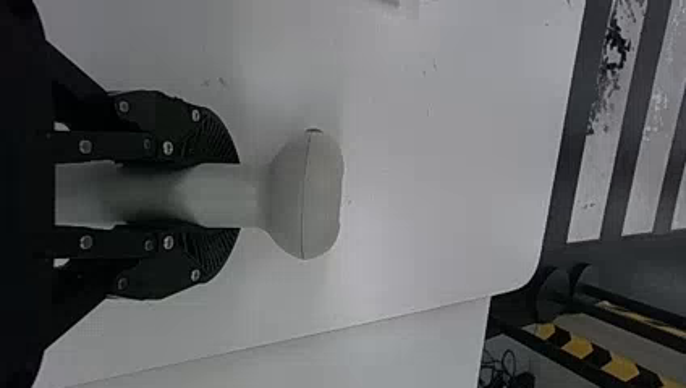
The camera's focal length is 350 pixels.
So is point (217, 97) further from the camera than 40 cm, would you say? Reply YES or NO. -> NO
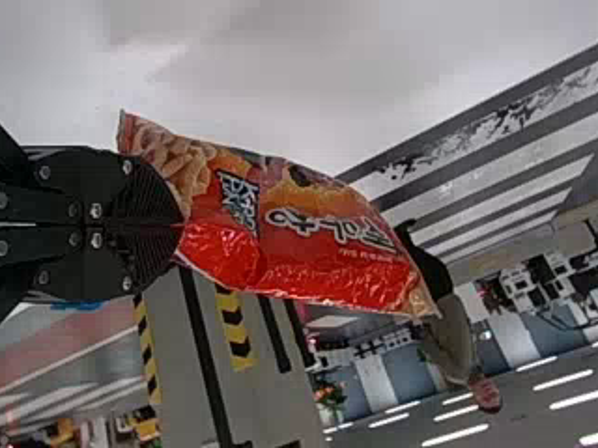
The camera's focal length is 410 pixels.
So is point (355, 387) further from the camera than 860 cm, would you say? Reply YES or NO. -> YES
